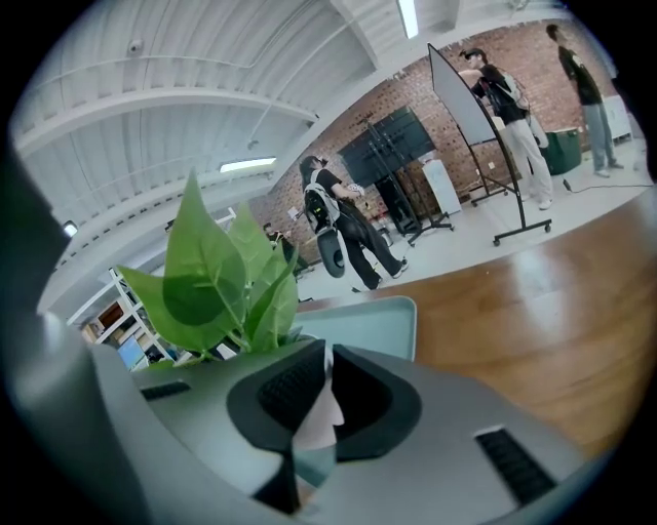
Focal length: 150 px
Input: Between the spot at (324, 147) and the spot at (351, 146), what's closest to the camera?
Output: the spot at (351, 146)
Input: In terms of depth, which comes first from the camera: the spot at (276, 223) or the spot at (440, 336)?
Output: the spot at (440, 336)
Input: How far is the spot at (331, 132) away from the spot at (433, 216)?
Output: ~2.49 meters
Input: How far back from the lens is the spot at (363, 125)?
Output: ~2.20 meters
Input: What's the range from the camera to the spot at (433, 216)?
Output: ~2.32 meters
